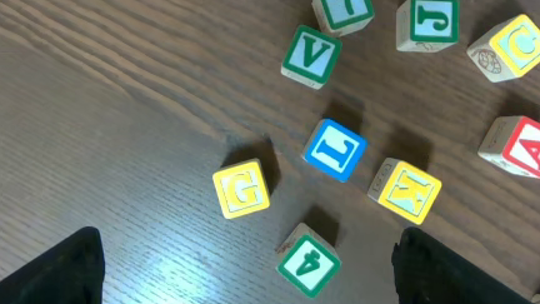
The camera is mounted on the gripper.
**Question:** If I put my fingers on the left side of the cube at 513,46, from the camera's view, are they between the cube at 513,46 and the yellow block at 240,188?
**Answer:** Yes.

**Question:** If I poke the right side of the yellow block at 240,188, as seen in the image, does it move closer to the cube at 513,46?
**Answer:** No.

